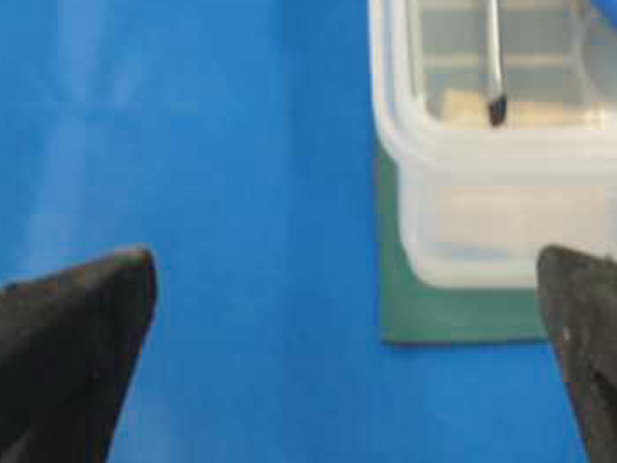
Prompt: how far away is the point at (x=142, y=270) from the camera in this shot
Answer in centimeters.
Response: around 15.0 cm

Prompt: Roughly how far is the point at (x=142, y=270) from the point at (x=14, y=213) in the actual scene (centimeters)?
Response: around 18.2 cm

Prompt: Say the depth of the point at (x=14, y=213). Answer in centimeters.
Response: around 32.2 cm

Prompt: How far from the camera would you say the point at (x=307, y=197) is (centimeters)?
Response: around 31.9 cm

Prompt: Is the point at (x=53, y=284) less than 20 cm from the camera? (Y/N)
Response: Y

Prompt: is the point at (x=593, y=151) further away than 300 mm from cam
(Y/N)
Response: N

